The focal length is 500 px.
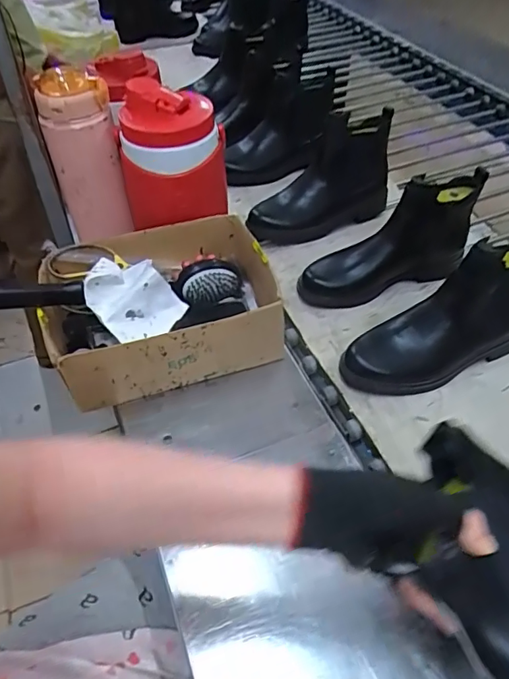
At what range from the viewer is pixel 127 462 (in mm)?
331

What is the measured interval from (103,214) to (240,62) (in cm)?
55.1

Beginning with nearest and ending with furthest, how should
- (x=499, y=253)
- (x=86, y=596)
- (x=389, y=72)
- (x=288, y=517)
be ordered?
1. (x=288, y=517)
2. (x=86, y=596)
3. (x=499, y=253)
4. (x=389, y=72)

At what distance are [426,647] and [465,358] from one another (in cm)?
34.5

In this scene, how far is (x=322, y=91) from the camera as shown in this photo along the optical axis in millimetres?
903

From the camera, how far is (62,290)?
0.585 metres

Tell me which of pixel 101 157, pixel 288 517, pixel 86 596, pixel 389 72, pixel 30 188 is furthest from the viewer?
pixel 389 72

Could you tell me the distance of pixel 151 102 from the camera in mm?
632

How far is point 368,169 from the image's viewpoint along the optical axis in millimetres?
869

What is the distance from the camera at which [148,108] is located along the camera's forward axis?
0.636 m

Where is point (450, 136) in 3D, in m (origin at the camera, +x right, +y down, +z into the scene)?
(0.425, -0.439, 1.093)

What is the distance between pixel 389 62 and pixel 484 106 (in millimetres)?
329

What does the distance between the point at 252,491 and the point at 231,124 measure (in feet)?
2.911

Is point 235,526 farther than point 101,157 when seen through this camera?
No

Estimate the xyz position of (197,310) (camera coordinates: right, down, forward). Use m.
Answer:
(-0.074, -0.038, 0.658)

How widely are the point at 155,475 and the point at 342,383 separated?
0.372 m

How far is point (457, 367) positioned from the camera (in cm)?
65.1

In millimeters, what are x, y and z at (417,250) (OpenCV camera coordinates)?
(232, -126, 719)

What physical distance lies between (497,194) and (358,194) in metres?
0.275

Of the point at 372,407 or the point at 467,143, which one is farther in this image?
the point at 467,143

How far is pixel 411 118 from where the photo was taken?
44.41 inches

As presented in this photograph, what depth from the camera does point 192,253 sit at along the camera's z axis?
2.384ft

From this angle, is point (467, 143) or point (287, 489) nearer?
point (287, 489)
